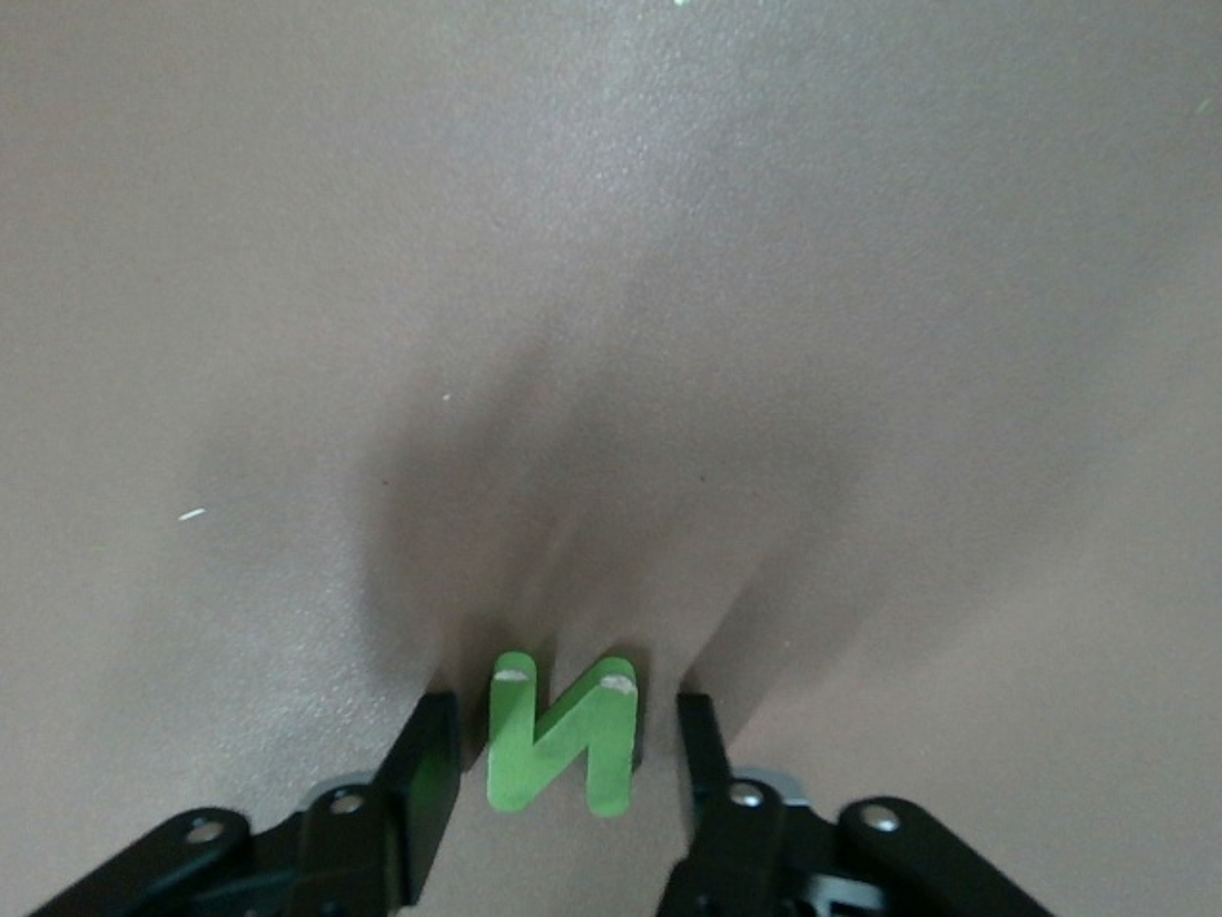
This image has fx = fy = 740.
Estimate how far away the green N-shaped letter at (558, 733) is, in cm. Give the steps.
True size: about 3.0 cm
Edges: (490, 731), (636, 737)
Size in the image = sqrt((636 - 490)^2 + (737 - 731)^2) = 146 px
Depth = focal length * true size / size in the image = 740 * 3.0 / 146 = 15.2 cm
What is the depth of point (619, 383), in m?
0.142
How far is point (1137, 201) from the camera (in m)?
0.138
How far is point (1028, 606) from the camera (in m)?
0.154
